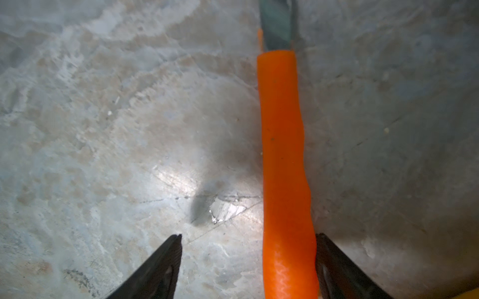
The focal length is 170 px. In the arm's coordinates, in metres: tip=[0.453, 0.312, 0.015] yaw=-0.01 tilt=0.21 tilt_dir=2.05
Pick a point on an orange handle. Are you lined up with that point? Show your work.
Orange handle: at (290, 277)
Spot straight below the gripper: (246, 232)
Error right in the image ≈ 0.023 m
Error up in the image ≈ -0.001 m
Image right, in the arm's axes = (cos(yaw), sin(yaw)) = (cos(-0.01), sin(-0.01)) = (1.000, -0.010)
Image up, in the arm's axes = (-sin(yaw), cos(yaw)) = (0.010, 1.000)
Move = error right × image right + error up × image up = 0.023 × (1.000, -0.010) + (-0.001) × (0.010, 1.000) = (0.023, -0.001) m
Goal = tip + move = (0.453, 0.312) + (0.023, -0.001) = (0.476, 0.311) m
Length of the move = √(0.023² + (-0.001)²) = 0.023 m
Lined up (within 0.02 m)? 0.023 ≥ 0.02, so no
